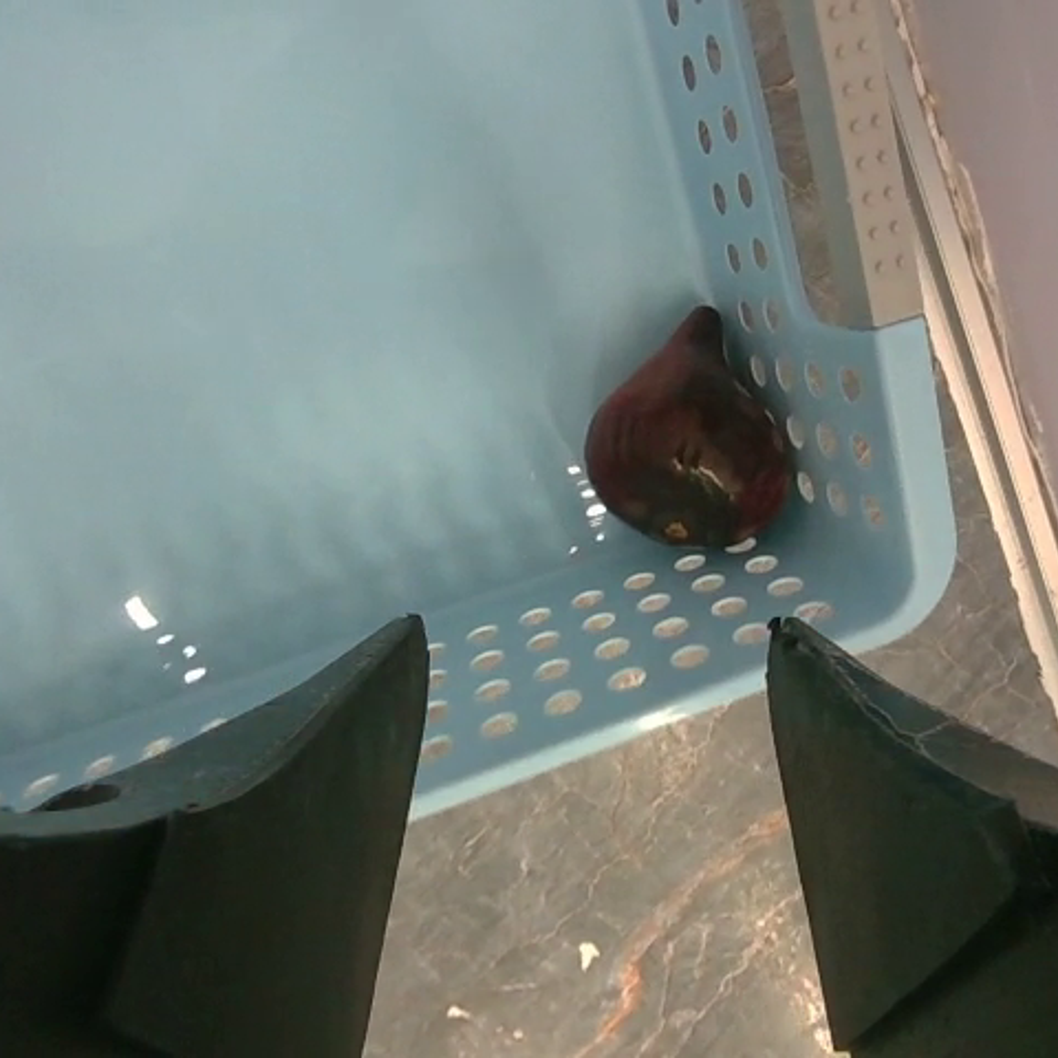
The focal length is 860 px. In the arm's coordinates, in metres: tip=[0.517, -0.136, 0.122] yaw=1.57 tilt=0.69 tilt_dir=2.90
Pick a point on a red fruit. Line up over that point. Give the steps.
Red fruit: pixel (686, 450)
Where the gripper would land: (532, 515)
Error right in the image ≈ 0.033 m
Error up in the image ≈ 0.023 m
Image right, in the arm's axes = (cos(yaw), sin(yaw)) = (cos(1.57), sin(1.57)) = (0.001, 1.000)
Image up, in the arm's axes = (-sin(yaw), cos(yaw)) = (-1.000, 0.001)
Move = error right × image right + error up × image up = 0.033 × (0.001, 1.000) + 0.023 × (-1.000, 0.001) = (-0.023, 0.033) m
New position = tip + move = (0.517, -0.136) + (-0.023, 0.033) = (0.494, -0.103) m
Distance to move = √((-0.023)² + 0.033²) = 0.040 m
Lined up to begin with (within 0.02 m)? 0.040 ≥ 0.02, so no
